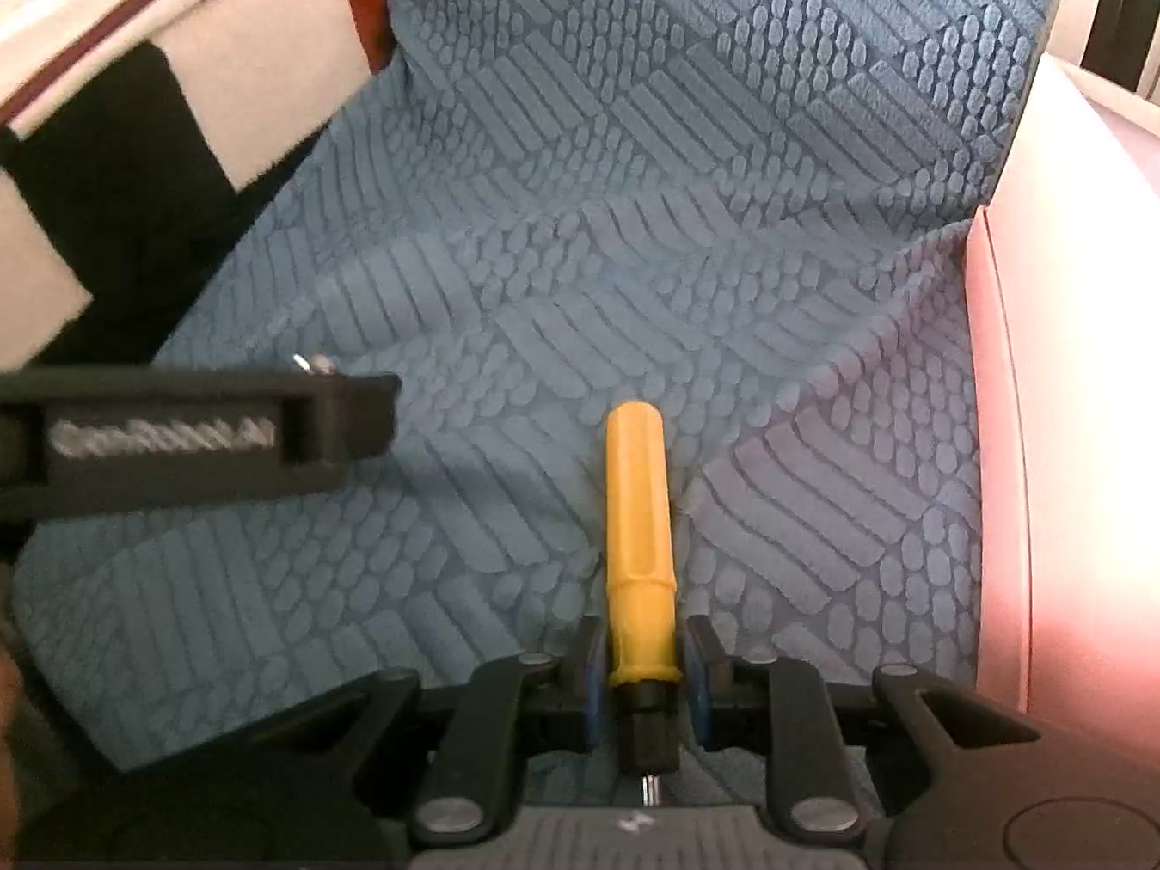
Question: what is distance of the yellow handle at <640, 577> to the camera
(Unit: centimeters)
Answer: Close to 13.8 cm.

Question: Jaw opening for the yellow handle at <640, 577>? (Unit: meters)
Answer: It measures about 0.014 m.

